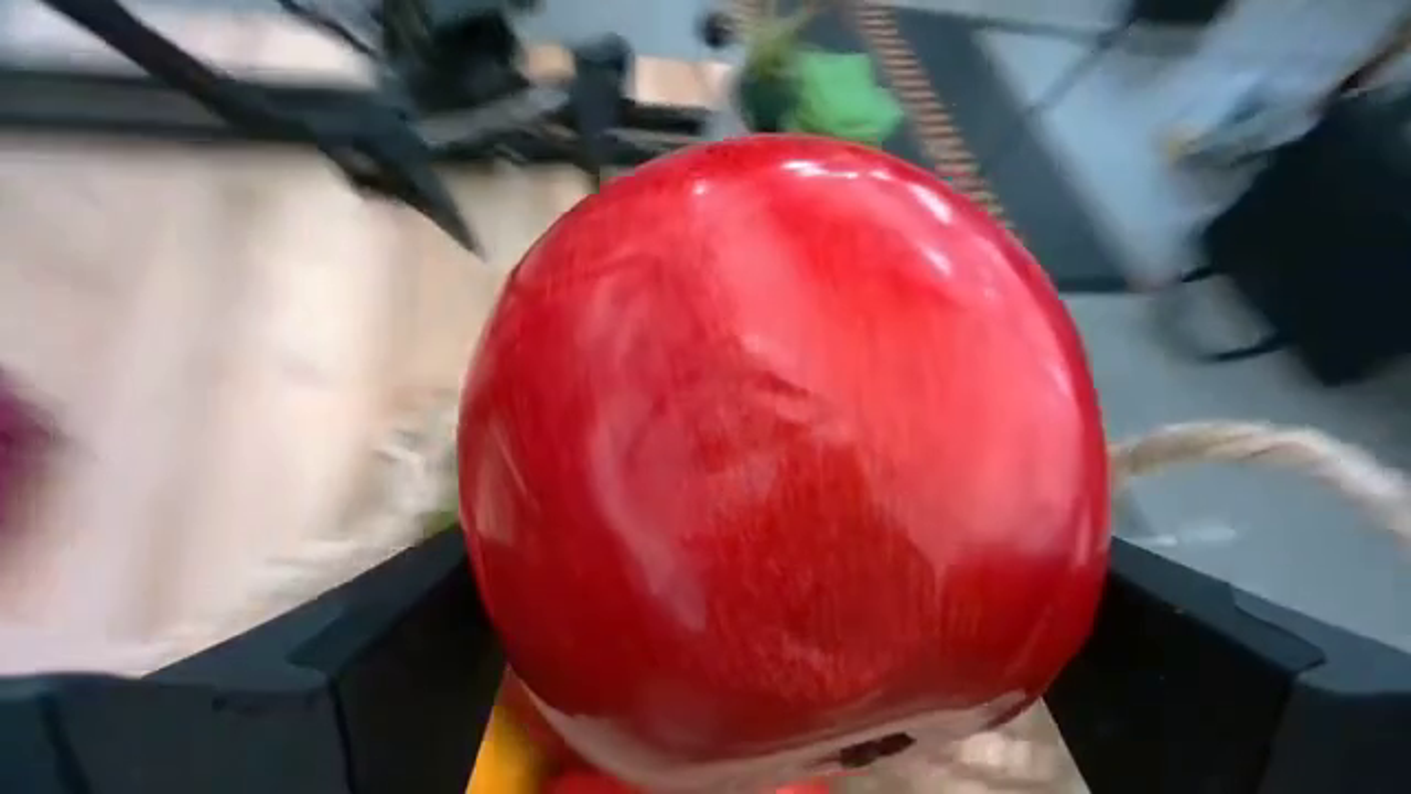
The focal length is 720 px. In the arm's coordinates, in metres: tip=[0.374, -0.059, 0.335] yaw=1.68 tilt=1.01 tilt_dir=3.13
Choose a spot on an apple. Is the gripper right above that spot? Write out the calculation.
Apple: at (785, 451)
Spot straight below the gripper: (769, 525)
Offset right in the image ≈ -0.011 m (measured parallel to the ground, though from here the point appears right of the landing spot)
Offset up in the image ≈ -0.014 m (measured parallel to the ground, though from here the point appears above the landing spot)
Image right, in the arm's axes = (cos(yaw), sin(yaw)) = (cos(1.68), sin(1.68)) = (-0.109, 0.994)
Image up, in the arm's axes = (-sin(yaw), cos(yaw)) = (-0.994, -0.109)
Move = offset right × image right + offset up × image up = -0.011 × (-0.109, 0.994) + (-0.014) × (-0.994, -0.109) = (0.015, -0.009) m
Target = tip + move = (0.374, -0.059) + (0.015, -0.009) = (0.389, -0.068) m
Distance to move = √(0.015² + (-0.009)²) = 0.017 m
Lined up (within 0.02 m)? 0.017 < 0.02, so yes
